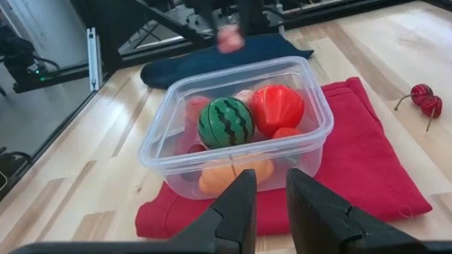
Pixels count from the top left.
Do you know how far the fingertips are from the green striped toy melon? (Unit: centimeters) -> The fingertips are 19.4 cm from the green striped toy melon.
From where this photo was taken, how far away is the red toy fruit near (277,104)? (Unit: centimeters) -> Approximately 31.4 cm.
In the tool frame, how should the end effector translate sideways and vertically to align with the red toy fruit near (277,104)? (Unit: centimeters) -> In the end effector's frame, pointing the fingers straight at the red toy fruit near (277,104) calls for a shift of 2.6 cm to the right and 3.0 cm down.
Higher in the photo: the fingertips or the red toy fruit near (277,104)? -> In the photo, the red toy fruit near (277,104) appears higher than the fingertips.
